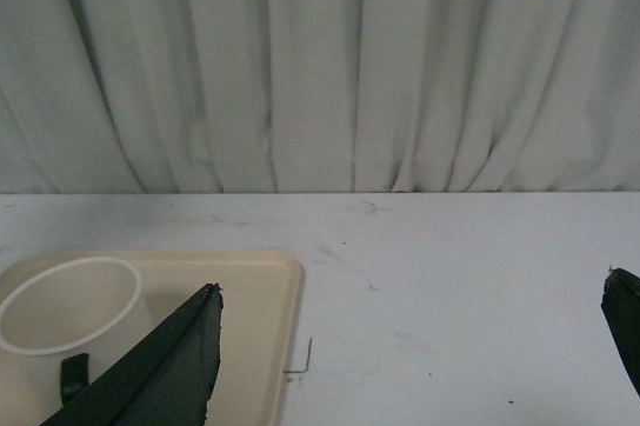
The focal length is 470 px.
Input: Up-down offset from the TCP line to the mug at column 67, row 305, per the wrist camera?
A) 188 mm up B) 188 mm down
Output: B) 188 mm down
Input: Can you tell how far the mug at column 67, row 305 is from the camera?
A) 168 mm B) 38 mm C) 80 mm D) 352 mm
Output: D) 352 mm
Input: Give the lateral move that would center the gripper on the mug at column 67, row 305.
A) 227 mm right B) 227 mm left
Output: B) 227 mm left
